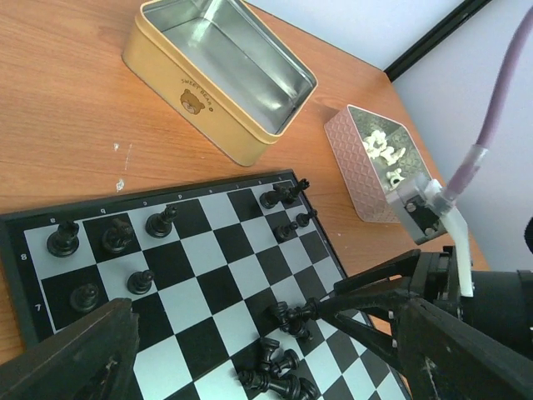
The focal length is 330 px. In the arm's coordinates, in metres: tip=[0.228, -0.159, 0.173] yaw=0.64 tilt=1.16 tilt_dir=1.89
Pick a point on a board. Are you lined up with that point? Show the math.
Board: at (221, 267)
Where the gripper would land if lowered vertically: (126, 375)
Gap right in the picture ≈ 0.056 m
Gap up in the picture ≈ 0.085 m
Picture right, in the arm's axes = (cos(yaw), sin(yaw)) = (cos(0.64), sin(0.64)) = (0.802, 0.597)
Picture up, in the arm's axes = (-sin(yaw), cos(yaw)) = (-0.597, 0.802)
Move = gap right × picture right + gap up × picture up = 0.056 × (0.802, 0.597) + 0.085 × (-0.597, 0.802) = (-0.006, 0.102) m
Target = tip + move = (0.228, -0.159) + (-0.006, 0.102) = (0.222, -0.057) m
Distance to move = √((-0.006)² + 0.102²) = 0.102 m
Lined up (within 0.02 m)? 0.102 ≥ 0.02, so no
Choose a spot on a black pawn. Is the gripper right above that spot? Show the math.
Black pawn: at (63, 242)
Where the gripper would land if lowered vertically: (126, 375)
Gap right in the picture ≈ -0.058 m
Gap up in the picture ≈ 0.064 m
Picture right, in the arm's axes = (cos(yaw), sin(yaw)) = (cos(0.64), sin(0.64)) = (0.802, 0.597)
Picture up, in the arm's axes = (-sin(yaw), cos(yaw)) = (-0.597, 0.802)
Move = gap right × picture right + gap up × picture up = -0.058 × (0.802, 0.597) + 0.064 × (-0.597, 0.802) = (-0.085, 0.017) m
Target = tip + move = (0.228, -0.159) + (-0.085, 0.017) = (0.143, -0.142) m
Distance to move = √((-0.085)² + 0.017²) = 0.087 m
Lined up (within 0.02 m)? 0.087 ≥ 0.02, so no
